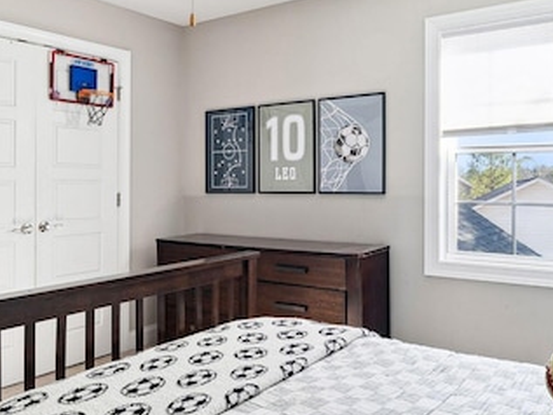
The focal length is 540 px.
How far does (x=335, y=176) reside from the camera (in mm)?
3564

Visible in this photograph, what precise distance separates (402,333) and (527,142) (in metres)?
1.35

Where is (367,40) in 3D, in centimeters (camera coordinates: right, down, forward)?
(58, -107, 339)

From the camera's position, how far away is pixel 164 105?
14.0 ft

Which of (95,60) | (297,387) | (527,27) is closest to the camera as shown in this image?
(297,387)

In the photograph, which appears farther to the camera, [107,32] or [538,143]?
[107,32]

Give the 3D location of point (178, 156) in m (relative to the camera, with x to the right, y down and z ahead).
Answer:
(-0.79, -0.42, 4.41)

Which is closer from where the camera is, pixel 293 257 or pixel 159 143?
pixel 293 257

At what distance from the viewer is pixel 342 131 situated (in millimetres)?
3519

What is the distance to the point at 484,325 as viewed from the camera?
304 cm

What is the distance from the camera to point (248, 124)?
158 inches

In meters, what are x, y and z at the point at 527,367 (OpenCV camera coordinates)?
(0.79, 0.50, 1.70)

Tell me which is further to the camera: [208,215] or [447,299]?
[208,215]

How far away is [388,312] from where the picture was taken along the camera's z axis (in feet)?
11.0

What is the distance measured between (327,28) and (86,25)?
5.40 ft

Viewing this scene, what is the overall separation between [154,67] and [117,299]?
8.70ft

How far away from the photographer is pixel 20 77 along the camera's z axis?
3336 mm

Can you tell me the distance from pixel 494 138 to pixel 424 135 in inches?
15.4

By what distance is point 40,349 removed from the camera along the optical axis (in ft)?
11.5

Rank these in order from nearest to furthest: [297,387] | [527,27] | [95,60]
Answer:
[297,387], [527,27], [95,60]

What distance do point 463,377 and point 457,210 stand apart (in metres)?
1.73

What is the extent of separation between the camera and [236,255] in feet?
8.11

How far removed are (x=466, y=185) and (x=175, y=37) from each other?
8.47 ft
